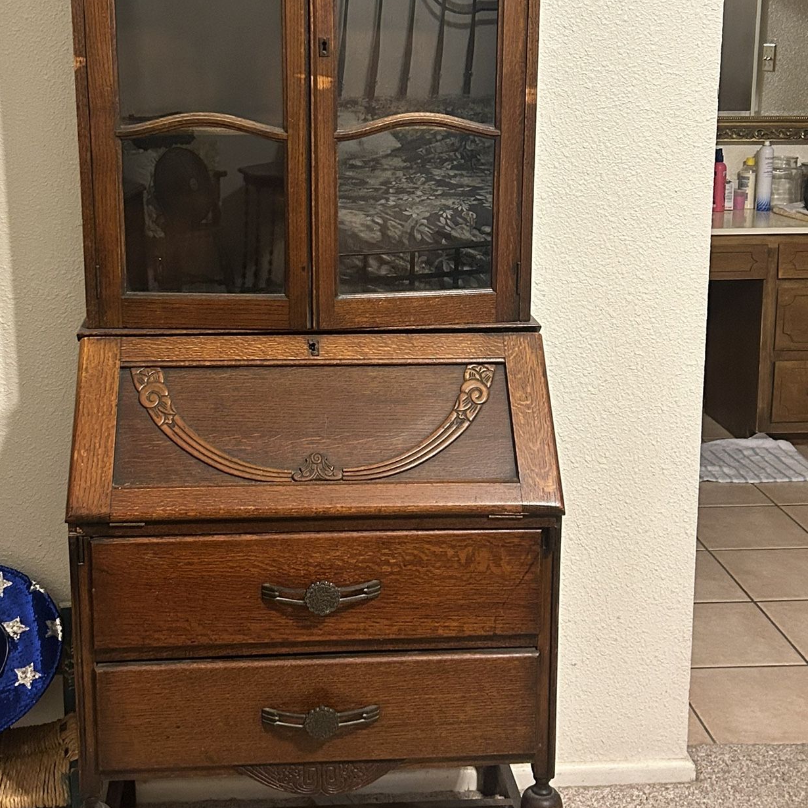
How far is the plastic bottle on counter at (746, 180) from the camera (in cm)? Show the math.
Endpoints: (747, 156), (746, 209)
Physical size ≈ 20.7 cm
Size in the image = √((747 - 746)² + (209 - 156)²) = 53 px
Focal length ≈ 1060 px
Depth = focal length · physical size / size in the image = 1060 · 20.7 / 53 = 414.0 cm
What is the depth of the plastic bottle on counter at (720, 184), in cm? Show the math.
Endpoints: (721, 148), (718, 212)
Physical size ≈ 24.7 cm
Size in the image = √((721 - 718)² + (212 - 148)²) = 64 px
Depth = focal length · physical size / size in the image = 1060 · 24.7 / 64 = 409.1 cm
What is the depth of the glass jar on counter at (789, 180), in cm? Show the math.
Endpoints: (788, 155), (786, 204)
Physical size ≈ 19.3 cm
Size in the image = √((788 - 786)² + (204 - 155)²) = 49 px
Depth = focal length · physical size / size in the image = 1060 · 19.3 / 49 = 417.5 cm
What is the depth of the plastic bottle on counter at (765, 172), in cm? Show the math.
Endpoints: (765, 142), (764, 212)
Physical size ≈ 27.0 cm
Size in the image = √((765 - 764)² + (212 - 142)²) = 70 px
Depth = focal length · physical size / size in the image = 1060 · 27.0 / 70 = 408.9 cm
